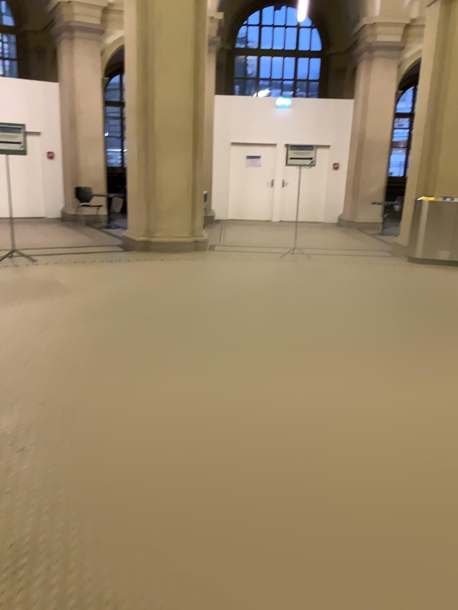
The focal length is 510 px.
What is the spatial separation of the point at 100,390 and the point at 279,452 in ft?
4.00

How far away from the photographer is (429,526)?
205 cm

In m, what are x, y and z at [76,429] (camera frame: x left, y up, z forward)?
(0.80, -0.69, 2.68)

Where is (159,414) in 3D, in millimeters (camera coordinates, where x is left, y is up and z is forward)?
(386, -660, 2875)

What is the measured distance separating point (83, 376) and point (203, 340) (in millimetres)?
1071

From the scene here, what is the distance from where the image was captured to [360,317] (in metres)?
4.86

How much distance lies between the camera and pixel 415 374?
141 inches

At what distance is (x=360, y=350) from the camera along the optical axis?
13.1 feet

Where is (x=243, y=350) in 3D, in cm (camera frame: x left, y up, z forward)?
(-12, -40, 390)

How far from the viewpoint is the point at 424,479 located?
236 cm

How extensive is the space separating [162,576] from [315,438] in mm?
1182

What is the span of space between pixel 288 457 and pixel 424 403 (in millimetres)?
1129

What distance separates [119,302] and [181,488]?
299cm

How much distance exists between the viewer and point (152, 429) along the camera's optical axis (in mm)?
2717

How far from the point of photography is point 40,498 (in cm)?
212

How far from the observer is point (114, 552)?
1.84 meters

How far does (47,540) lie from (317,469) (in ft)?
3.98

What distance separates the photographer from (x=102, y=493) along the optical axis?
2170mm
